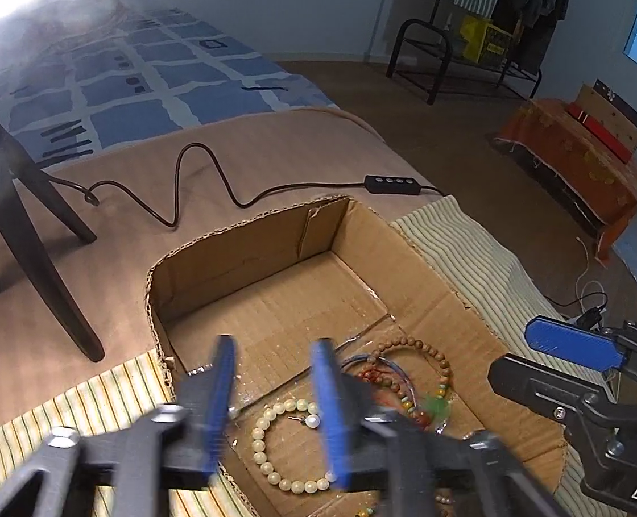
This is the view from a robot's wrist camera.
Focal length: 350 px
From the lens, the surface at [429, 321] is about 24.6cm away.
Measured in 3D, the distance from the surface at [306, 290] to the surface at [43, 187] is 20.9cm.
The distance between the lens and the surface at [52, 198] is 19.4cm.
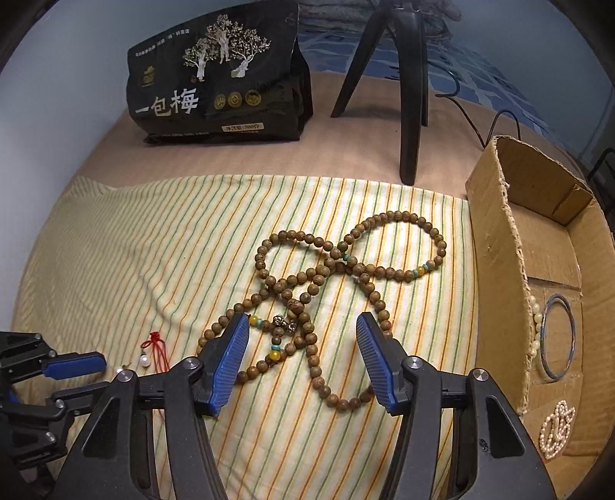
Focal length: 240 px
From the lens, the surface at [135, 196] is about 20.5cm away.
Measured in 3D, the distance from the surface at [413, 337] to the surface at [298, 250] is 9.2cm.
The distance between the lens and the surface at [291, 176] is 18.6cm.
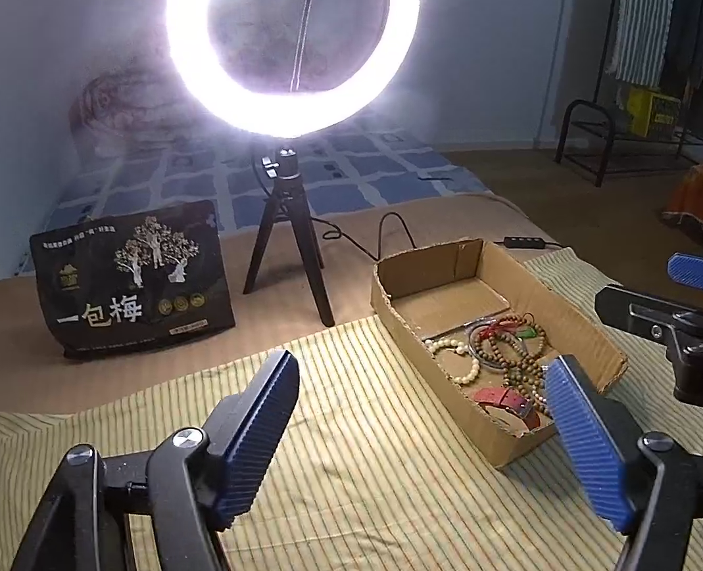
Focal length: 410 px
From the lens, the surface at [367, 469] is about 32.5cm away.
Measured in 3D, the distance from the surface at [367, 469] to the surface at [701, 95] is 268.3cm.
The distance between the lens and the surface at [622, 433] is 7.3cm.
